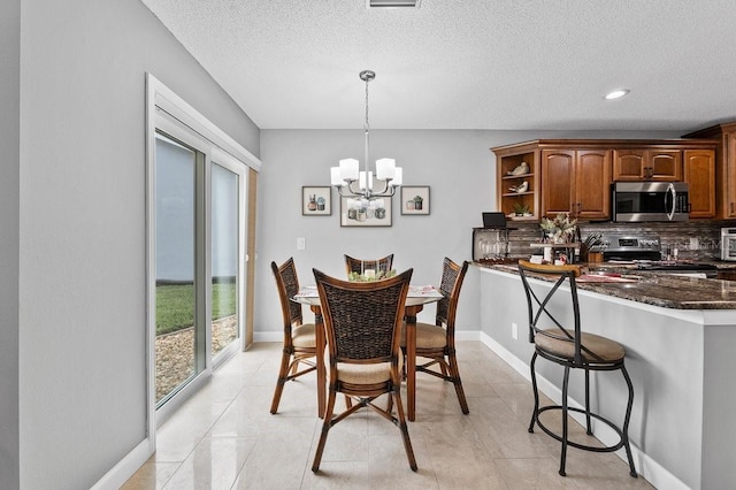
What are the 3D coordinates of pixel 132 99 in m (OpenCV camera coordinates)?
(-1.21, -0.75, 1.87)

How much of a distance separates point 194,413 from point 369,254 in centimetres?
240

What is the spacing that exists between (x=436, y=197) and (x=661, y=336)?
283 cm

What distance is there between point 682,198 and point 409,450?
423 cm

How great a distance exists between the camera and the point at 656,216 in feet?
13.3

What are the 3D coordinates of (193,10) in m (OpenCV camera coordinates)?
(-0.97, -1.31, 2.03)

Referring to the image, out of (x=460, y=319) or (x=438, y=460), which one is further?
(x=460, y=319)

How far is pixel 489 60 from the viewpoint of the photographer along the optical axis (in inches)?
102

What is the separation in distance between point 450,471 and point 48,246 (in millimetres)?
2043

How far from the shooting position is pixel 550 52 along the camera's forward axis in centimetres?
248

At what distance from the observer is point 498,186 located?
14.1ft

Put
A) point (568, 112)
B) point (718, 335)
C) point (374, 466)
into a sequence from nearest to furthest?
point (718, 335) < point (374, 466) < point (568, 112)

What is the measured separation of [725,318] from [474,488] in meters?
1.30

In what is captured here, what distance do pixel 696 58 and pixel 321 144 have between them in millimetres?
3330

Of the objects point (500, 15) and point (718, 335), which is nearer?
point (718, 335)

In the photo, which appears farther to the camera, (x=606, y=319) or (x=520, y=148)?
(x=520, y=148)

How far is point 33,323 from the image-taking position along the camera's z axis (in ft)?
4.31

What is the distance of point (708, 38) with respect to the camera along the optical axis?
230 centimetres

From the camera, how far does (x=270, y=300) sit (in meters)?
4.22

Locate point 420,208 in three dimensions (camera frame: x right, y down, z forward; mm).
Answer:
(617, -427, 4281)

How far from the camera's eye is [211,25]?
2.17 meters

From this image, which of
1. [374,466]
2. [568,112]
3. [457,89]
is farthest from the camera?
[568,112]

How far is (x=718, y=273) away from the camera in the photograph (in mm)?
3848
